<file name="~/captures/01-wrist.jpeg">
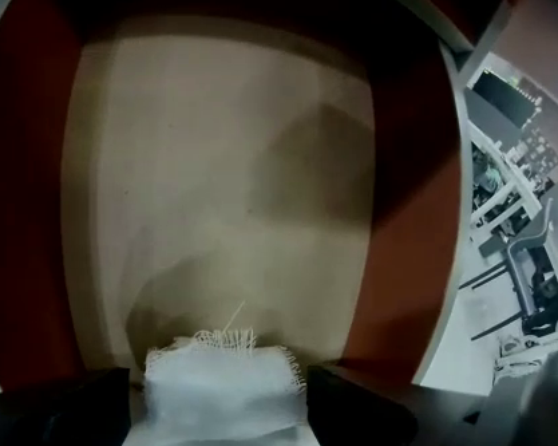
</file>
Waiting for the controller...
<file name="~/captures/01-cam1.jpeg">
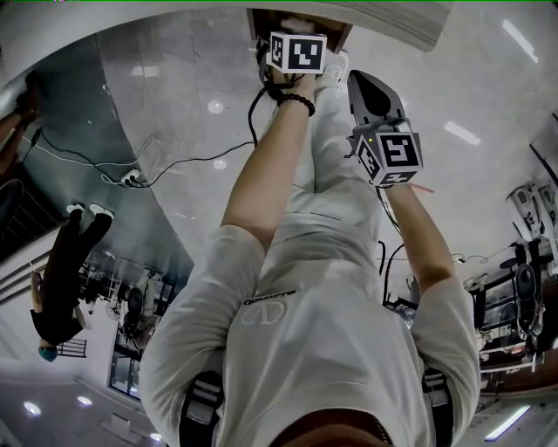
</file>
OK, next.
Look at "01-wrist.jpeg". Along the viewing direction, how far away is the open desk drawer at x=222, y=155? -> 0.091 m
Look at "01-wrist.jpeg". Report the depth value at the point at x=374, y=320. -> 0.109 m
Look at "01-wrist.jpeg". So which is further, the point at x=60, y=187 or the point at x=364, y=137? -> the point at x=364, y=137
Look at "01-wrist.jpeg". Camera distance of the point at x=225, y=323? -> 0.093 m
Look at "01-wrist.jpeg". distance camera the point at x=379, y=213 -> 0.119 m
